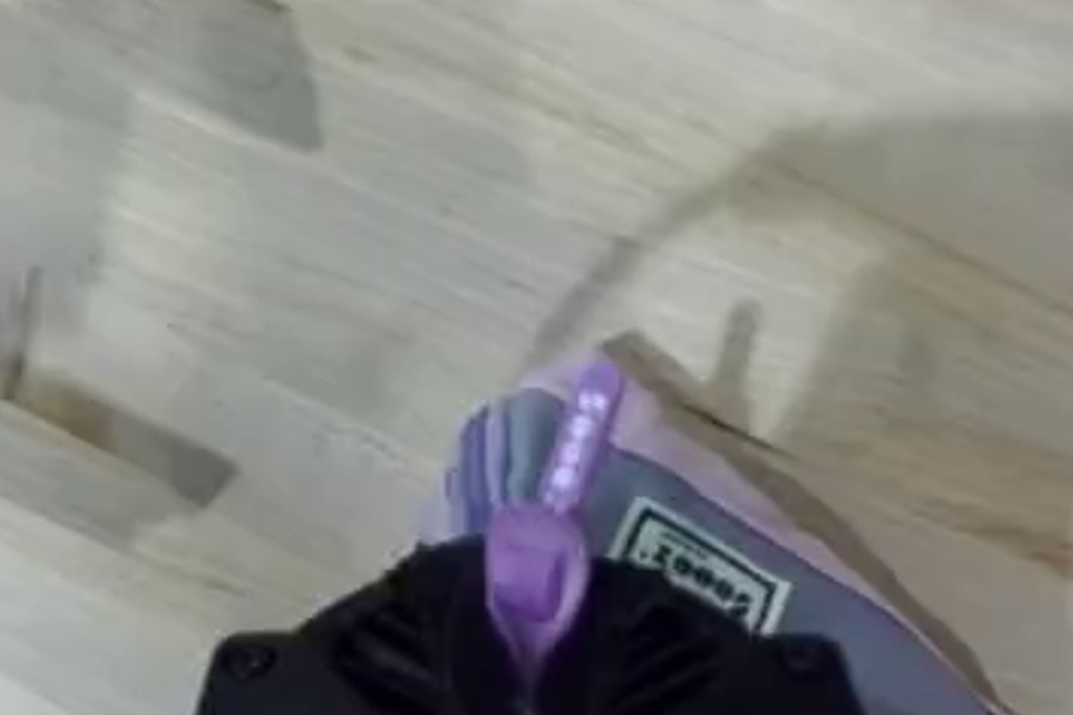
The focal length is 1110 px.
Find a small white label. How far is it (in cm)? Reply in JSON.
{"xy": [665, 543], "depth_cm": 22.7}
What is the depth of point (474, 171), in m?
0.311
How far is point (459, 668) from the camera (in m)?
0.173
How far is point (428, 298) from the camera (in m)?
0.320
